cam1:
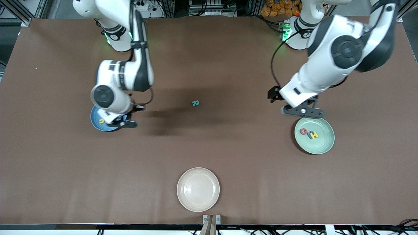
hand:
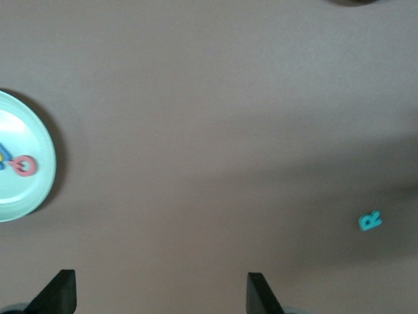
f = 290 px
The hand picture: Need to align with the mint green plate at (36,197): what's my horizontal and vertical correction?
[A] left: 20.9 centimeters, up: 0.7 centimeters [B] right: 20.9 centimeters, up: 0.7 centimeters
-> A
